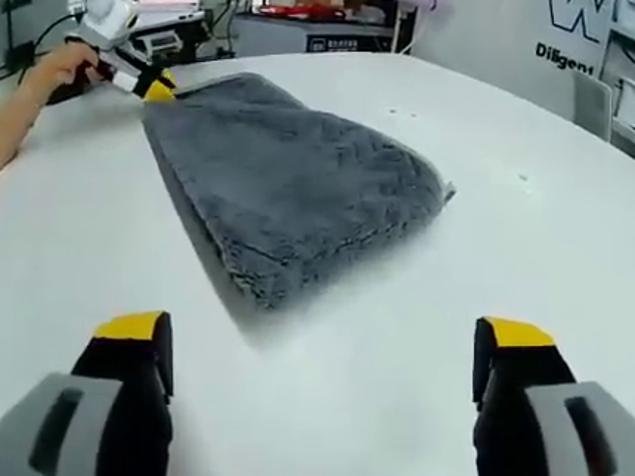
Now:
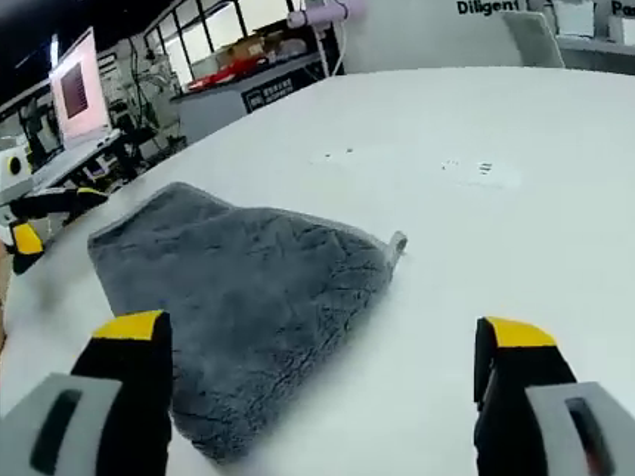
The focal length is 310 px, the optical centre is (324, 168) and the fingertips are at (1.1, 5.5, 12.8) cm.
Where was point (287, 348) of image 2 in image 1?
[356, 221]
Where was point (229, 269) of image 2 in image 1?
[302, 153]
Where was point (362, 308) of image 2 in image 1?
[419, 219]
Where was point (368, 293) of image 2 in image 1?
[426, 210]
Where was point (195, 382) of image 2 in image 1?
[259, 223]
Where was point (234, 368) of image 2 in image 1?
[301, 223]
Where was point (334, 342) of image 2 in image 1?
[393, 232]
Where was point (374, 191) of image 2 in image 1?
[430, 151]
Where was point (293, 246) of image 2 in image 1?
[368, 154]
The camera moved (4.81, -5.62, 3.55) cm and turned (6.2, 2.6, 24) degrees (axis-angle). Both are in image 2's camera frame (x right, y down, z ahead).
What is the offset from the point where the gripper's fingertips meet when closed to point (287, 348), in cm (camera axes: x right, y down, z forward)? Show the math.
In image 1: (356, 221)
Lens distortion: too large to triangulate
Estimated depth ≈ 15.5 cm
Right of the camera ≈ -2.1 cm
Down from the camera ≈ 10.3 cm
From the fingertips = (right, down, depth) - fingertips = (-2.1, 10.3, 15.5) - (1.1, 5.5, 12.8) = (-3.2, 4.8, 2.7) cm
Between the fingers? no
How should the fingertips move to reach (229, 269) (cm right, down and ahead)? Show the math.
In image 1: (302, 153)
Lens distortion: too large to triangulate
Estimated depth ≈ 22.6 cm
Right of the camera ≈ -7.4 cm
Down from the camera ≈ 7.9 cm
From the fingertips = (right, down, depth) - fingertips = (-7.4, 7.9, 22.6) - (1.1, 5.5, 12.8) = (-8.5, 2.4, 9.8) cm
Between the fingers? no
